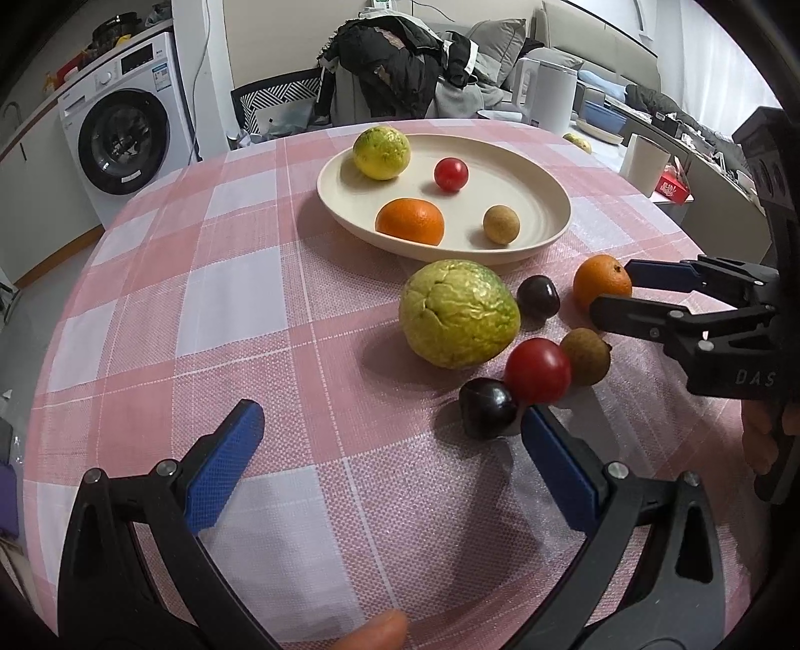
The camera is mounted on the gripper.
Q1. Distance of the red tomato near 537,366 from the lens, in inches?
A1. Approximately 4.5 in.

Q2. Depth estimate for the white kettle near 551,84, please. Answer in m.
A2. Approximately 0.560 m.

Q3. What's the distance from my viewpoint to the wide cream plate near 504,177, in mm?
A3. Approximately 262 mm.

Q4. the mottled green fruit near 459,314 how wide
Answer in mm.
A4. Approximately 47 mm.

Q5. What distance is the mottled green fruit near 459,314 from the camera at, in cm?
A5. Approximately 11.3 cm.

